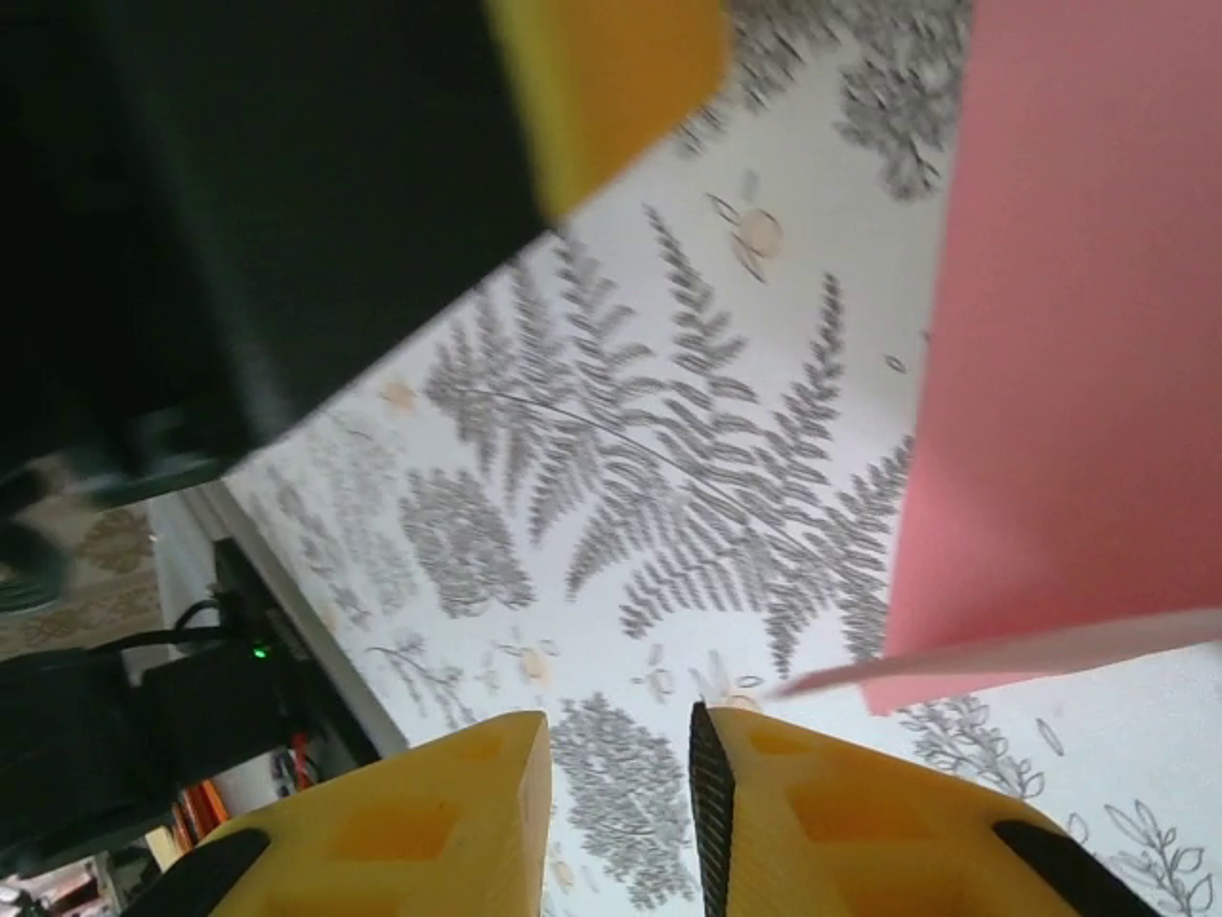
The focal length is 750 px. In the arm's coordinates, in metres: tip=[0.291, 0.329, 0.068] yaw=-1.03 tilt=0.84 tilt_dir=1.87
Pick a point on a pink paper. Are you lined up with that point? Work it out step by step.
Pink paper: pixel (1062, 507)
Going straight down, the gripper lands at: (867, 596)
Offset right in the image: about 0.028 m
Offset up in the image: about 0.024 m
Image right, in the arm's axes = (cos(yaw), sin(yaw)) = (cos(-1.03), sin(-1.03)) = (0.515, -0.857)
Image up, in the arm's axes = (-sin(yaw), cos(yaw)) = (0.857, 0.515)
Move = offset right * image right + offset up * image up = 0.028 * (0.515, -0.857) + 0.024 * (0.857, 0.515) = (0.035, -0.012) m
Goal = tip + move = (0.291, 0.329) + (0.035, -0.012) = (0.326, 0.317) m
Distance to move = sqrt(0.035^2 + (-0.012)^2) = 0.037 m
Lined up (within 0.02 m)? 0.037 >= 0.02, so no
